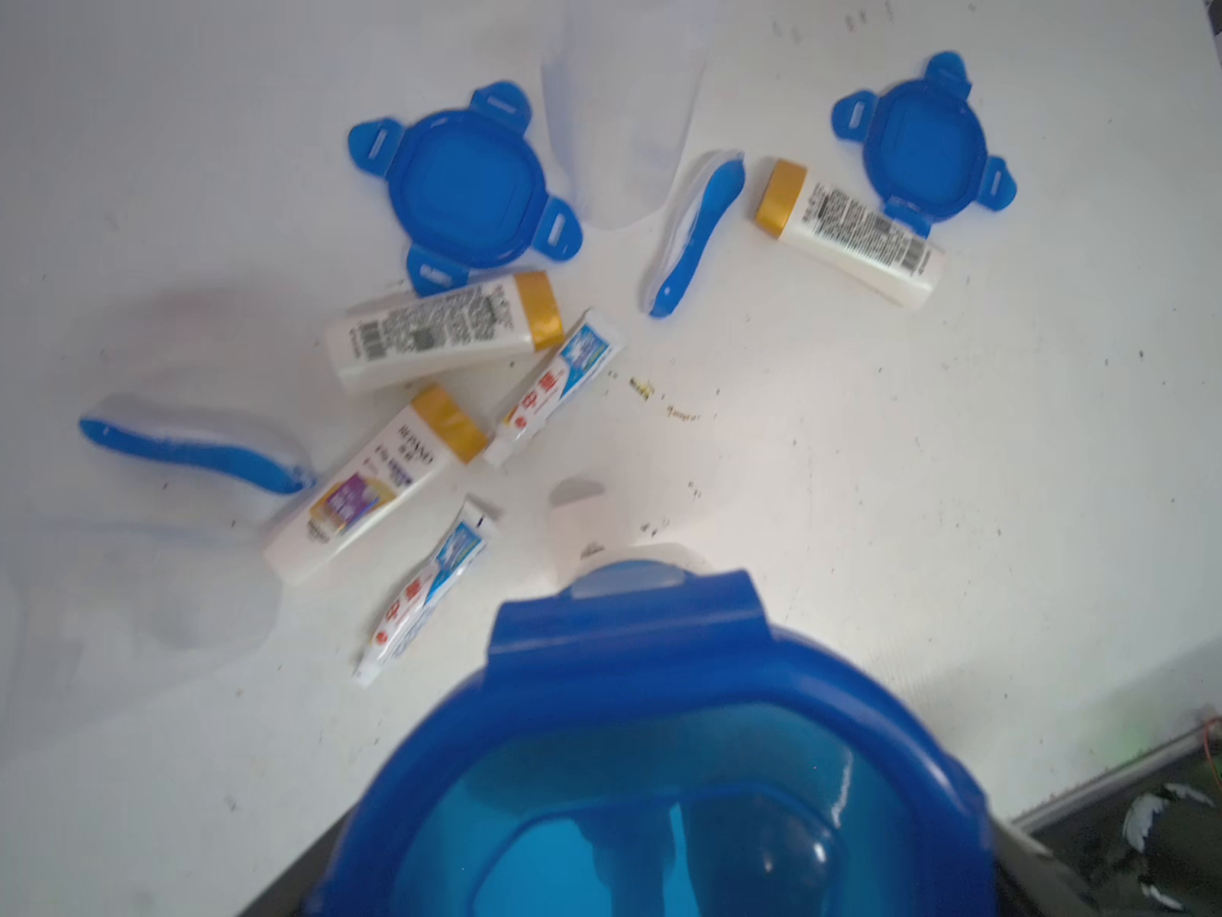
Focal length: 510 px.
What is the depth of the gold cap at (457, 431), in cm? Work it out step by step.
Physical span: about 4.3 cm
Endpoints: (422, 392), (478, 454)
Span in pixels = sqrt((478 - 422)^2 + (454 - 392)^2) = 84 px
Depth = focal length * physical span / span in pixels = 510 * 4.3 / 84 = 26.1 cm
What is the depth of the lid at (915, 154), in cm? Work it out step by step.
Physical span: about 8.4 cm
Endpoints: (868, 175), (981, 126)
Span in pixels = sqrt((981 - 868)^2 + (175 - 126)^2) = 123 px
Depth = focal length * physical span / span in pixels = 510 * 8.4 / 123 = 34.8 cm
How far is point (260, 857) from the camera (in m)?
0.272
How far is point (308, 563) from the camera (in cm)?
26.3
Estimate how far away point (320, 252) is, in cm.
29.0
